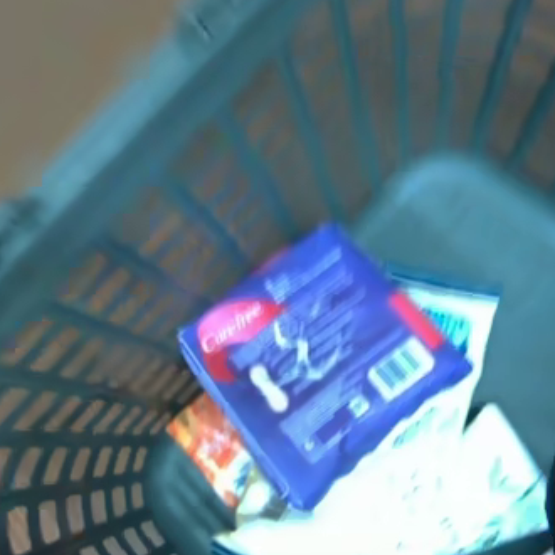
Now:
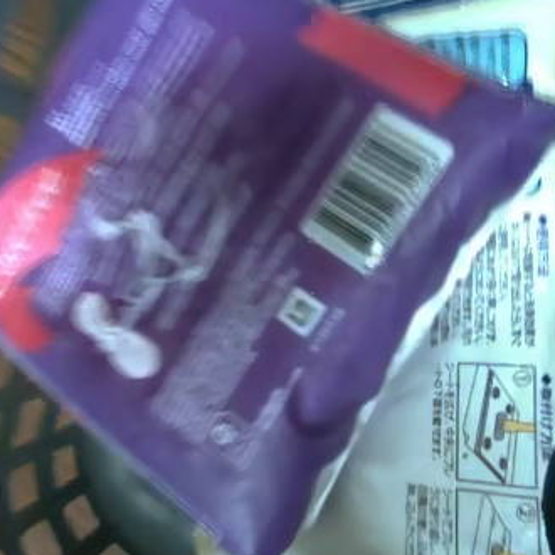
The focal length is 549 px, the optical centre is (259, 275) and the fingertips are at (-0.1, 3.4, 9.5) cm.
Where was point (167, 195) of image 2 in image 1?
[316, 338]
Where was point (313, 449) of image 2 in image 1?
[340, 467]
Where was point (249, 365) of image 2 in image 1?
[329, 419]
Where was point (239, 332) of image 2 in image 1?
[329, 405]
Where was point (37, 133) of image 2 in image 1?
[255, 285]
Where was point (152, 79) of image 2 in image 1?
[319, 287]
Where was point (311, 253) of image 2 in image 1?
[369, 383]
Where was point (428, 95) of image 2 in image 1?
[430, 340]
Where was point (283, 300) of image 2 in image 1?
[352, 398]
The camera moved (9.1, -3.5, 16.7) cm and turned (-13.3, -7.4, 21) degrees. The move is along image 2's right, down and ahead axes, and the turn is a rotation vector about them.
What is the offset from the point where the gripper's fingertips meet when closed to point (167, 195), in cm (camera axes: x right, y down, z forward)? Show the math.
Same point in image 1: (316, 338)
Lens distortion: small
Corrected for the turn = (316, 338) rotated by (13.3, 7.4, -21) degrees = (384, 174)
Disparity in x = 384 - 167 = 217 px
Pixels from centre = 384 - 259 = 125 px
Depth = (focal length * move right - pixels from centre * move ahead) / disparity = (549 * 9.1 - 125 * 16.7) / 217 = (4995.9 - 2087.5) / 217 = 2908.4 / 217 = 13.4 cm
Right of the camera = (x - centre x) * depth / focal length = (167 - 259) * 13.4 / 549 = -2.2 cm
Down from the camera = (y - centre y) * depth / focal length = (195 - 275) * 13.4 / 549 = -2.0 cm
Offset = (right, down, depth) - fingertips = (-2.2, -2.0, 13.4) - (-0.1, 3.4, 9.5) = (-2.1, -5.4, 3.9) cm
Is that point where the fingertips would close? no
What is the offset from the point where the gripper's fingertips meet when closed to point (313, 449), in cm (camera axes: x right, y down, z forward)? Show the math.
Same point in image 1: (340, 467)
Lens distortion: small
Corrected for the turn = (340, 467) rotated by (13.3, 7.4, -21) degrees = (448, 286)
Disparity in y = 286 - 449 = -163 px
Pixels from centre = 286 - 275 = 11 px
Depth = (focal length * move down - pixels from centre * move ahead) / disparity = (549 * (-3.5) - 11 * 16.7) / (-163) = (-1921.5 - 183.7) / (-163) = -2105.2 / (-163) = 12.9 cm
Right of the camera = (x - centre x) * depth / focal length = (313 - 259) * 12.9 / 549 = 1.3 cm
Down from the camera = (y - centre y) * depth / focal length = (449 - 275) * 12.9 / 549 = 4.1 cm
Offset = (right, down, depth) - fingertips = (1.3, 4.1, 12.9) - (-0.1, 3.4, 9.5) = (1.4, 0.7, 3.4) cm
Is that point where the fingertips would close? no
